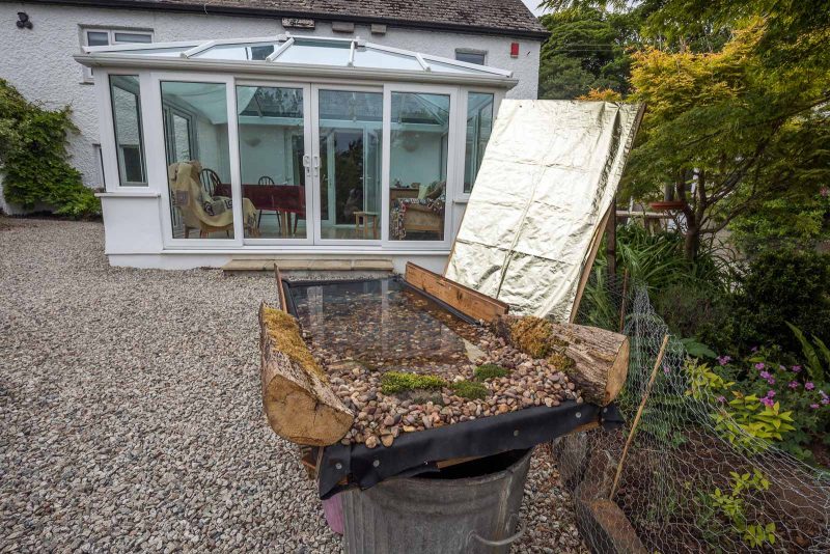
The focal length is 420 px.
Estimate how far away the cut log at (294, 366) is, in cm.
101.3
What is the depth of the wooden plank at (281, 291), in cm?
231.2
